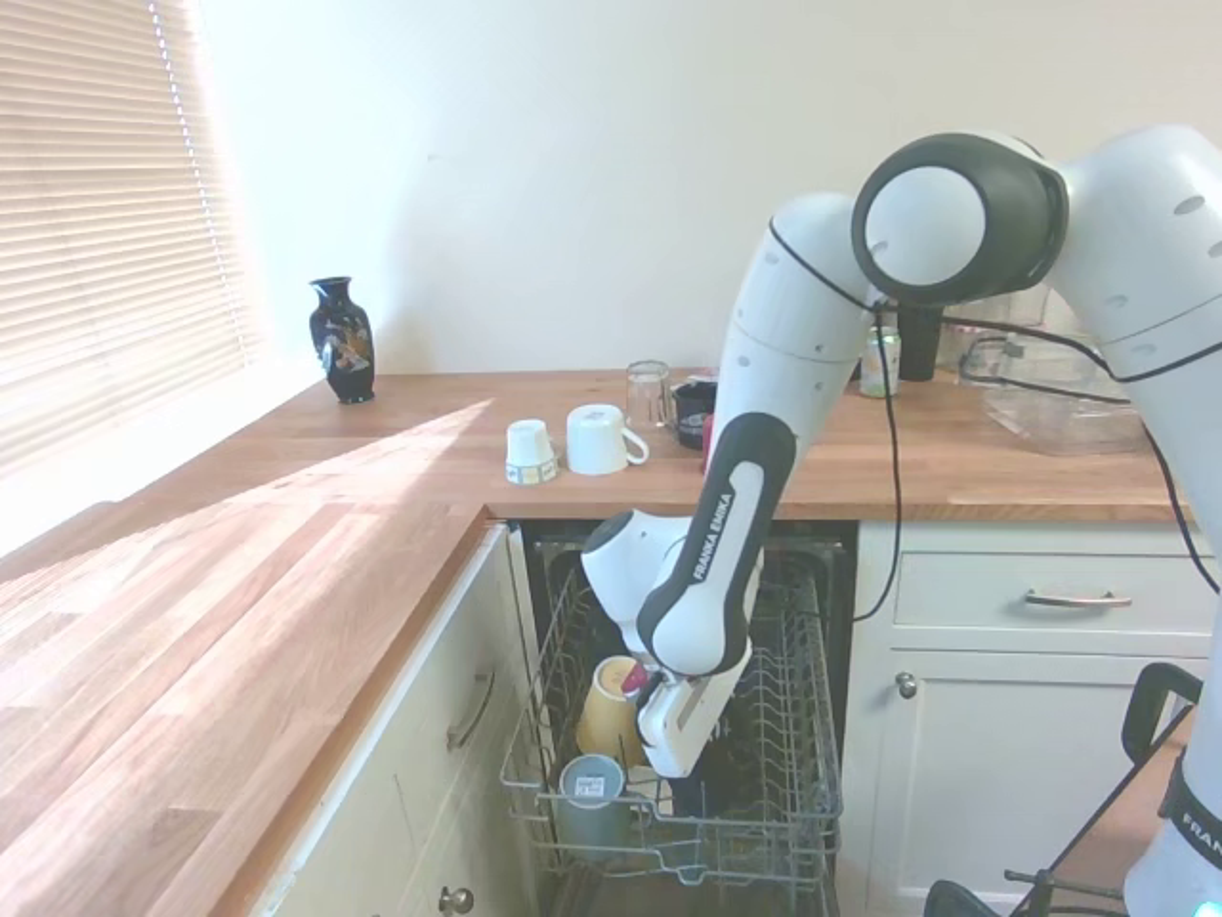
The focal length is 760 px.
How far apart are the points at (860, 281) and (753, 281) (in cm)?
8.3
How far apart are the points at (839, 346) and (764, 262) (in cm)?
8.8
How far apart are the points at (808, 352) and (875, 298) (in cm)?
6.2
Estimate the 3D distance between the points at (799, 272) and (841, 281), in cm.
3.2
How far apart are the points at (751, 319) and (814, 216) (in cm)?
9.0
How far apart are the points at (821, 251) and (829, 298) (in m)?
0.036
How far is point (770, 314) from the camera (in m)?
0.589
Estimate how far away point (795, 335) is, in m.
0.584
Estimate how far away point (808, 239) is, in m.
0.561
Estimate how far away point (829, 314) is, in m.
0.573
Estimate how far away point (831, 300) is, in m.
0.569
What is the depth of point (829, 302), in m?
0.569
